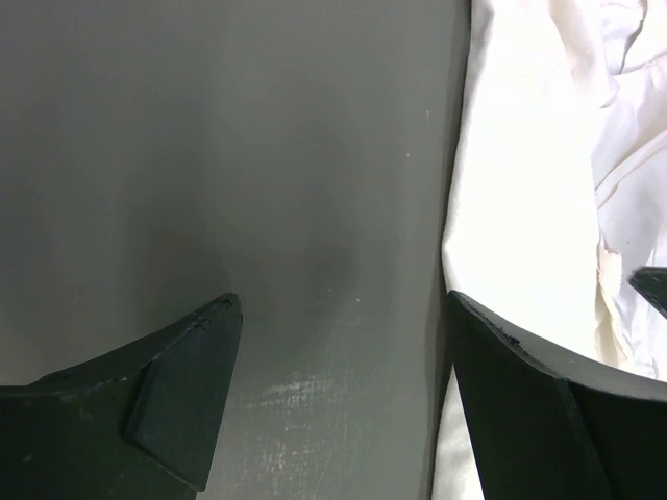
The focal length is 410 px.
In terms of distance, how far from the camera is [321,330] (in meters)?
0.171

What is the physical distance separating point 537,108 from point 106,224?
20.2 cm

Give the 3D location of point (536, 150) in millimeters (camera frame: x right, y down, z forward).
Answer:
(102, -52, 210)

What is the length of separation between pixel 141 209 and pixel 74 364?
5.4 centimetres

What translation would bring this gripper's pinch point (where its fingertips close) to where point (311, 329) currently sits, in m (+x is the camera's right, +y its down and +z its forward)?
(-0.012, 0.014, 0.020)

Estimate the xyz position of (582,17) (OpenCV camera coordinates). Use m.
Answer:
(0.119, -0.115, 0.197)

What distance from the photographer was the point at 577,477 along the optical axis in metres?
0.068

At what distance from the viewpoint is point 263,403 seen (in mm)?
159

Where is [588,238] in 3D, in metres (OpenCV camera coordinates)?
(0.141, -0.007, 0.227)

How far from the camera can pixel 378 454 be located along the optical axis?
185mm

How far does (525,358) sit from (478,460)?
0.046m

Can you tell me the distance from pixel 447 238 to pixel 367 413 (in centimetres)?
9.1

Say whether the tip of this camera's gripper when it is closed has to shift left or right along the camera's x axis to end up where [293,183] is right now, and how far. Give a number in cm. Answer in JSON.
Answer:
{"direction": "left", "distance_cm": 1.9}

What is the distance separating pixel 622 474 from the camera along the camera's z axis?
0.058 meters

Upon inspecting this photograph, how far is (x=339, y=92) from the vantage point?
0.572 feet

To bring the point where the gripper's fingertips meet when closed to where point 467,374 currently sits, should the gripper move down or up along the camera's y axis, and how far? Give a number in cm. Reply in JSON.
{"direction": "down", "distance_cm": 1.8}

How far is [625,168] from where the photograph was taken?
0.258 m

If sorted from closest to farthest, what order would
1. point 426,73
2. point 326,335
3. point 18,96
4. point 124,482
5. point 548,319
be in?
point 124,482, point 18,96, point 326,335, point 426,73, point 548,319

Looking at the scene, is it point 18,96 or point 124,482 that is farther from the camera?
point 18,96

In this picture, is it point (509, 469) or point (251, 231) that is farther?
point (251, 231)

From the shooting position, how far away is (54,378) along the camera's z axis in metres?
0.074

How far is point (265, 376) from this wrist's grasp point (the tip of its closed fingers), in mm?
44

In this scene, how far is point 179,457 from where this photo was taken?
0.095 metres

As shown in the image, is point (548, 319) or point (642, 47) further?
point (642, 47)

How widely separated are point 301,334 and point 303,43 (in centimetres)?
12.0

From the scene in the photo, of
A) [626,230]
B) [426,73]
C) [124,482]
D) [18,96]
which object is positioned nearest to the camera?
[124,482]

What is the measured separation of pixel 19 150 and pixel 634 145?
326 mm
